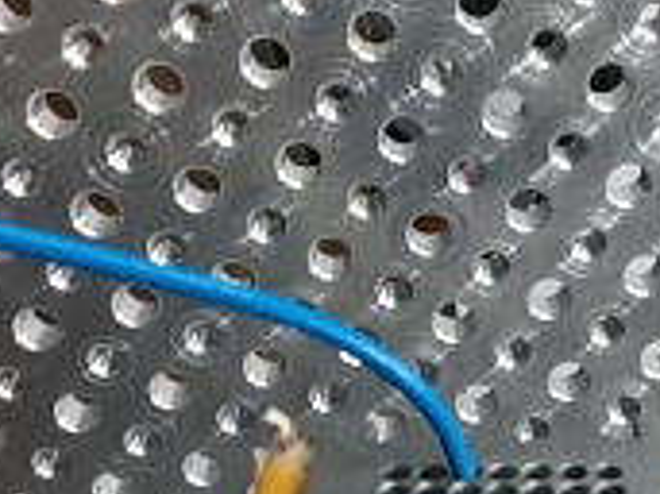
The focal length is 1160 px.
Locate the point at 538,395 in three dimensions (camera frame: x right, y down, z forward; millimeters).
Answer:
(44, 31, 242)

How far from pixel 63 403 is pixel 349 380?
0.195ft

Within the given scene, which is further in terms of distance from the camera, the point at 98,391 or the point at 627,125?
the point at 98,391

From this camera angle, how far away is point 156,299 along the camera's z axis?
0.779ft

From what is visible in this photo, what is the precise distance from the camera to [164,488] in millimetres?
255

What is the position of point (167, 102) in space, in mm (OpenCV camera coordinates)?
(-29, -26, 222)

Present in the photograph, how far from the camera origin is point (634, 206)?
0.22 meters

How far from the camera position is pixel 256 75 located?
0.22m

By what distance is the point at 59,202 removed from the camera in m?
0.23

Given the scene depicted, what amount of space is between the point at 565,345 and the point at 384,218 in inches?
1.85

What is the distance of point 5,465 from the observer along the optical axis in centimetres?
25.4

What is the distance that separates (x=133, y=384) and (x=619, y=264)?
102 millimetres

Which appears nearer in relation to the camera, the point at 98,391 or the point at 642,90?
the point at 642,90

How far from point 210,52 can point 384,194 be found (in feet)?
0.14

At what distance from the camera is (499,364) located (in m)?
0.24

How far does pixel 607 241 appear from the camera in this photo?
0.745 ft

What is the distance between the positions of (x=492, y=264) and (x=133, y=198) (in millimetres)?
71

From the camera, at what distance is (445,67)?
8.53 inches

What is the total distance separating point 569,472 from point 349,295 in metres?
0.12

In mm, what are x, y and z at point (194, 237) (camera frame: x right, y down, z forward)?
(-26, -2, 231)
